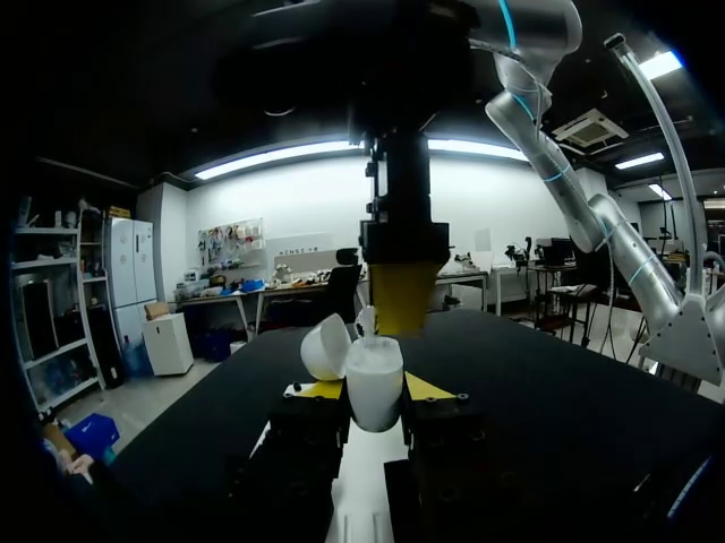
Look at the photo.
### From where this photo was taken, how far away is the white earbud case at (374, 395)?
Somewhere near 8 centimetres.

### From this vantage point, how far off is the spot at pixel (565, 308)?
Somewhere near 238 centimetres.

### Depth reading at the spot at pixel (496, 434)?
18 centimetres.

